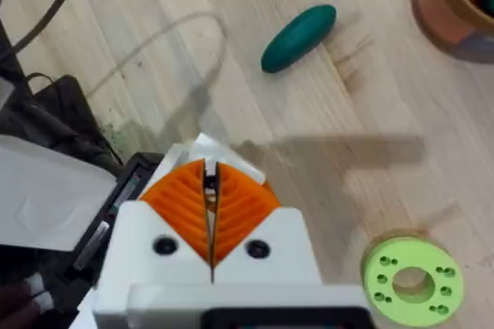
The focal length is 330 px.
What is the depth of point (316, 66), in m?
0.368
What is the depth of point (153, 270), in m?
0.105
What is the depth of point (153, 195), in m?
0.145
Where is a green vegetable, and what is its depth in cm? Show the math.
Position in the image: (307, 28)
Edges: (286, 25), (309, 50)
Size in pixels = √((309 - 286)² + (50 - 25)²) = 34 px
Physical size ≈ 3.5 cm
Depth = focal length · physical size / size in pixels = 330 · 3.5 / 34 = 34.0 cm
